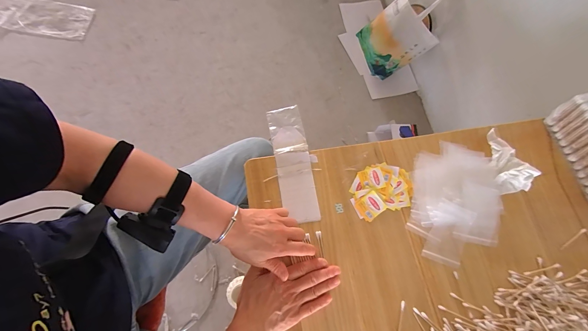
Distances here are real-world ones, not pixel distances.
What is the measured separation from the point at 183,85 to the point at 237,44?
68.8 cm

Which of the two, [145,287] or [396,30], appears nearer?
[145,287]

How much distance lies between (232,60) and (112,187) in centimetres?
160.9

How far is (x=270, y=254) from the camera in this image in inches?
15.44

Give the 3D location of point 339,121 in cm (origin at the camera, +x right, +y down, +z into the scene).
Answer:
(24.2, -23.3, 137.0)

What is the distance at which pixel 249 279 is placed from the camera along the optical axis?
41.2cm

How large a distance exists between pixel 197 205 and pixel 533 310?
586 mm

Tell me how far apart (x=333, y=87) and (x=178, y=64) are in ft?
3.309

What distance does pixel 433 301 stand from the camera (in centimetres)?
44.8

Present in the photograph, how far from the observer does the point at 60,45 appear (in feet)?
5.211

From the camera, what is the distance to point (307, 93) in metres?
1.455

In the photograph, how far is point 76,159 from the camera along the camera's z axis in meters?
0.270

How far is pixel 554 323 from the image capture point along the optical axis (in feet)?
1.401

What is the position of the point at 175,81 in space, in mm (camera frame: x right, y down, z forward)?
(-711, -501, 1538)

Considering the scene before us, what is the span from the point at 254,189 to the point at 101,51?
71.95 inches

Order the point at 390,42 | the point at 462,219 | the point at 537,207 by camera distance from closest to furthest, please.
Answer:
the point at 462,219, the point at 537,207, the point at 390,42

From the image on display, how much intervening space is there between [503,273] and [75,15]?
2.591 metres

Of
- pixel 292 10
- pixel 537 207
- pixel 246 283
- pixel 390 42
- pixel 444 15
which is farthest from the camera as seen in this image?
pixel 292 10

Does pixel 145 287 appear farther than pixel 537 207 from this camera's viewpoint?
No

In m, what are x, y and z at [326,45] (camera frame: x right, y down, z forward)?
(0.222, -0.828, 1.772)

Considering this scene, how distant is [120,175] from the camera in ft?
0.977

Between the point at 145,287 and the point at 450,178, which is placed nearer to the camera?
the point at 145,287

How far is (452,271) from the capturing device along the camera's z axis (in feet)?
1.523
